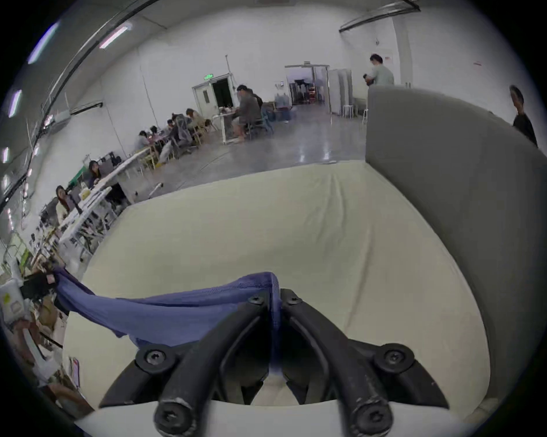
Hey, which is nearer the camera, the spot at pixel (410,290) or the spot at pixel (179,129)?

The spot at pixel (410,290).

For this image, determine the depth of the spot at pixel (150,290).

48.2 cm.

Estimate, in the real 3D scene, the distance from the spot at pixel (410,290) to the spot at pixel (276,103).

620.6 cm.

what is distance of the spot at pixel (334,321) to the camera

34.4 cm.

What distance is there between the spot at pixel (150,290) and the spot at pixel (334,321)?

63.8 cm.

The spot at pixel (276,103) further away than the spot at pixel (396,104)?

Yes.

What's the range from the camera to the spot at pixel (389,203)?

61.8 cm.

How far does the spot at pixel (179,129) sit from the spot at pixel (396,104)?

441.9 cm.

